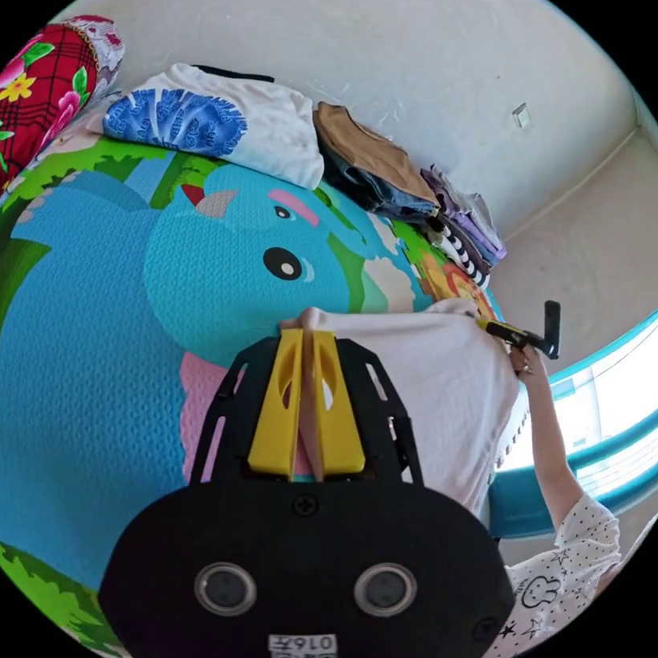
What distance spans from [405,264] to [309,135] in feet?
1.099

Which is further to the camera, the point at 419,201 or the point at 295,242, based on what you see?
the point at 419,201

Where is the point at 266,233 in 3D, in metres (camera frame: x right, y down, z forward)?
(-0.076, -0.119, 0.255)

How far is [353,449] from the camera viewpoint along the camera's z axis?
0.215 ft

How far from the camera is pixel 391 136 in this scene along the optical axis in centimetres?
62.9

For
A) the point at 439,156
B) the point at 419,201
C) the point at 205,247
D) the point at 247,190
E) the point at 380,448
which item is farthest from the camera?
the point at 439,156

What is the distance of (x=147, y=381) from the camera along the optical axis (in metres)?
0.120

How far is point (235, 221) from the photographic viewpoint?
0.769 ft

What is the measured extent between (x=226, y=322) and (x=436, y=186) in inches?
31.18

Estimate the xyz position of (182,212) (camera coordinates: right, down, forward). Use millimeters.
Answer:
(-160, -130, 195)

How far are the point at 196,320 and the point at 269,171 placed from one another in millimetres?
294

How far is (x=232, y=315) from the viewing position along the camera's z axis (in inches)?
7.19

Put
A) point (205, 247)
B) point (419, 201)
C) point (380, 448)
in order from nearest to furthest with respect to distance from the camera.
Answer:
point (380, 448) < point (205, 247) < point (419, 201)

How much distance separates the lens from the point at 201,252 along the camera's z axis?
190mm

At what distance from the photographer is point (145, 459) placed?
0.097 metres

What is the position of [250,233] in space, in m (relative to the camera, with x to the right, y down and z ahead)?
(-0.091, -0.114, 0.240)

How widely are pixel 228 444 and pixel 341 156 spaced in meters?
0.518

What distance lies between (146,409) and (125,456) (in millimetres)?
35

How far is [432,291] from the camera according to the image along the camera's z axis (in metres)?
0.473

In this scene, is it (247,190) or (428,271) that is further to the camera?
(428,271)

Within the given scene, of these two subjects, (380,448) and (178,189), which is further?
(178,189)

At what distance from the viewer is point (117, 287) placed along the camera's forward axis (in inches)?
5.02

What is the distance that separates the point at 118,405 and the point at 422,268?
0.571 meters
